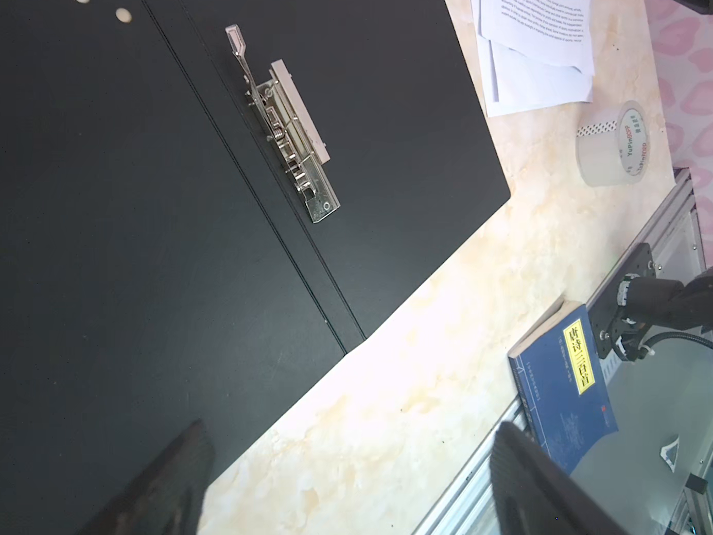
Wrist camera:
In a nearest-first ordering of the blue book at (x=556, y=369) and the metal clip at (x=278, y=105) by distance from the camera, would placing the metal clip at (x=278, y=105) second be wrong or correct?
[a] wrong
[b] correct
a
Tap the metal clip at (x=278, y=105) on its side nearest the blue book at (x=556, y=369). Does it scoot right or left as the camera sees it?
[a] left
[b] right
a
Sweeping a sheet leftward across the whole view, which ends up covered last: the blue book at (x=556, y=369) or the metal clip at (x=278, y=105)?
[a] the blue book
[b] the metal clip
b
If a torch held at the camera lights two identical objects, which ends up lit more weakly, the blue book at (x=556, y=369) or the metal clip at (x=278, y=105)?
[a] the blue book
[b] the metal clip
a
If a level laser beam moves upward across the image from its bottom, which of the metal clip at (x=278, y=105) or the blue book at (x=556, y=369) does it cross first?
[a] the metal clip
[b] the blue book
b
